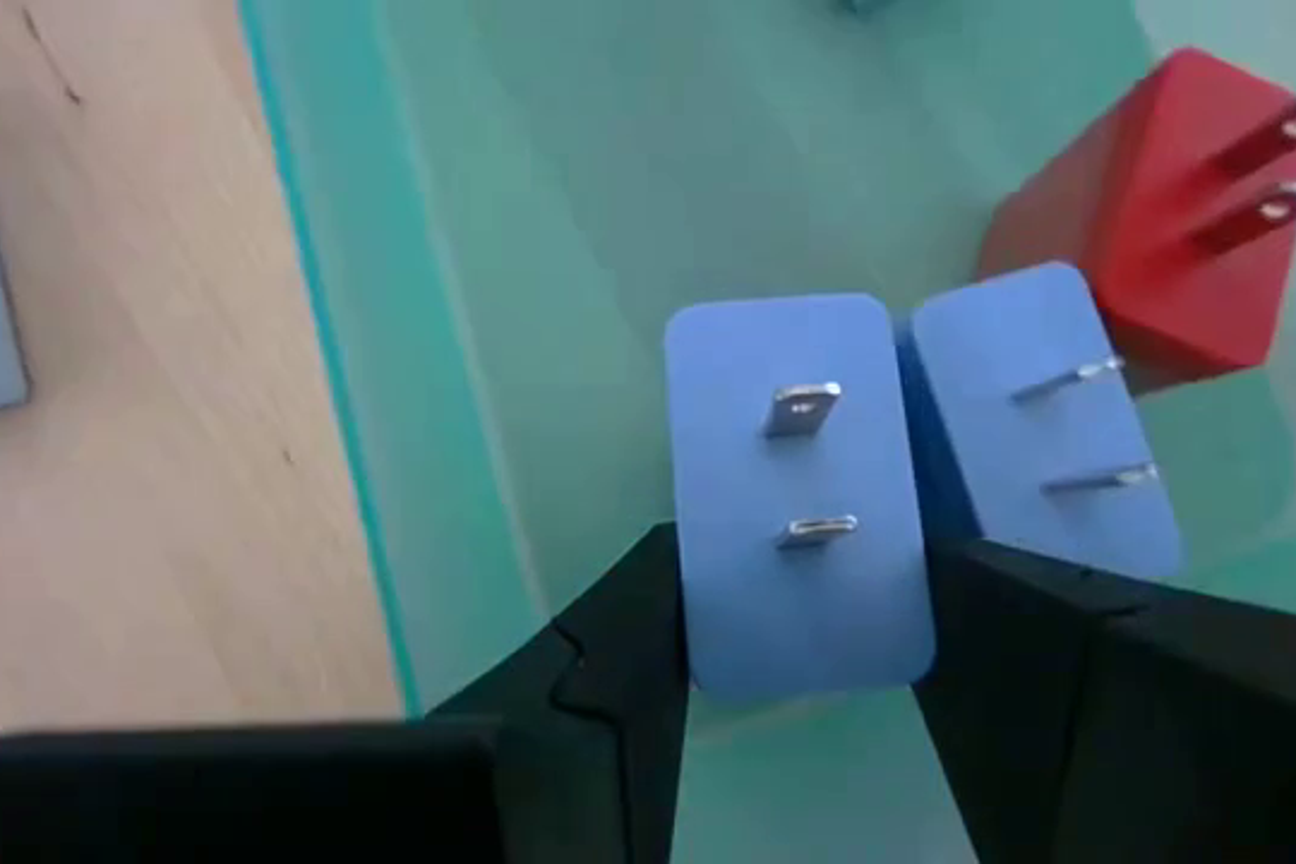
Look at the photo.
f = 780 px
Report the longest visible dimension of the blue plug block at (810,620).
4.5 centimetres
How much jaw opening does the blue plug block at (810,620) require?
2.7 centimetres
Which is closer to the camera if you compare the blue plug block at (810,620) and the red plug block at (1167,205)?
the blue plug block
